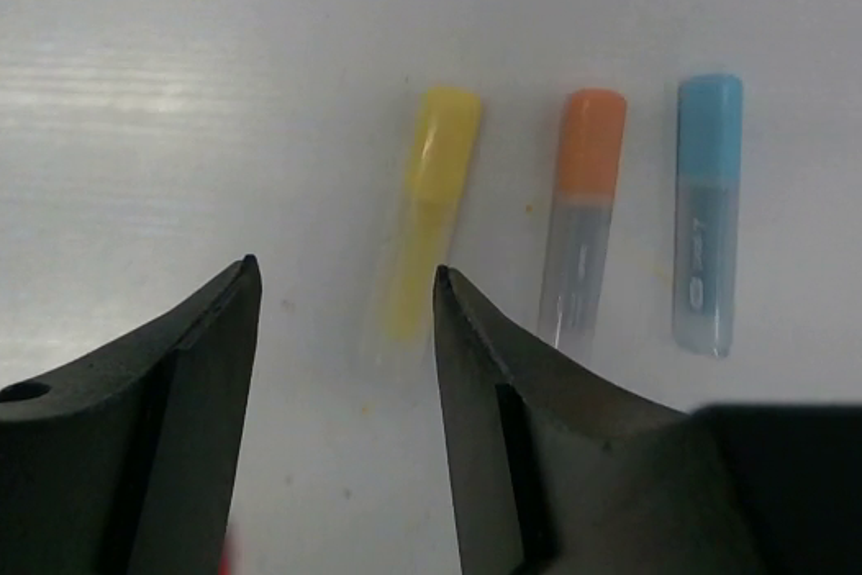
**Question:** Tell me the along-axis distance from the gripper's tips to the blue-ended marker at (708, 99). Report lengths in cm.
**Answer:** 11.7 cm.

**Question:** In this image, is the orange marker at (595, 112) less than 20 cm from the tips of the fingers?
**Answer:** Yes.

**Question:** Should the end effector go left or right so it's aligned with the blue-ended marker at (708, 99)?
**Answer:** Right.

